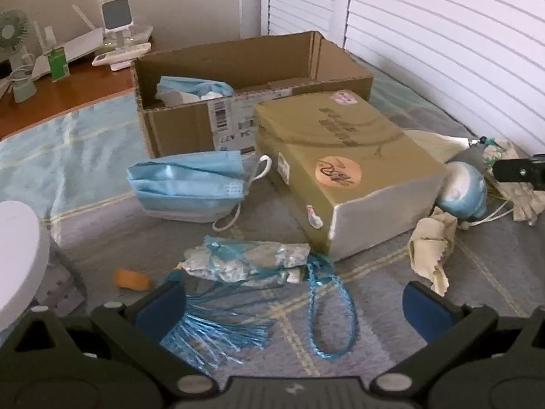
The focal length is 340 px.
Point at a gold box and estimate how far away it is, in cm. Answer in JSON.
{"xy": [344, 171], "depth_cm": 20.9}
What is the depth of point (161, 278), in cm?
21.8
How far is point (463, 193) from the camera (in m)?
0.24
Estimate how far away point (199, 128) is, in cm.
27.0
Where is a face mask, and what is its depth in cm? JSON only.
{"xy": [189, 185], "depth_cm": 22.0}
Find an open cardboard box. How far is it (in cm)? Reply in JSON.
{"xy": [253, 98], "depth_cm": 27.2}
